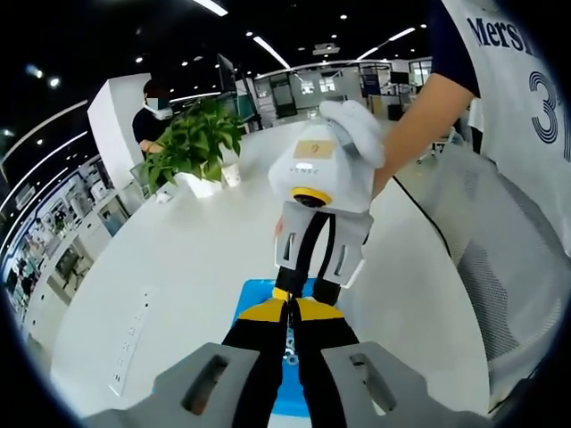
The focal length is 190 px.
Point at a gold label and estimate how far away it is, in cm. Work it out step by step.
Pixel: (308, 149)
Edges: (295, 149), (334, 149)
Size in pixels = 334 − 295 = 39 px
True size ≈ 2.4 cm
Depth = focal length × true size ÷ size in pixels = 190 × 2.4 ÷ 39 = 11.7 cm
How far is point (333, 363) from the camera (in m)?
0.047
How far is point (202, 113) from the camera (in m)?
0.508
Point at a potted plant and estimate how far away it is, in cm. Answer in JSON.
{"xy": [199, 143], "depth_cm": 44.8}
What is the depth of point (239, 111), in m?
1.485
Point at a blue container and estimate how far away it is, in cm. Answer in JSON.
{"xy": [256, 290], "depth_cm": 24.5}
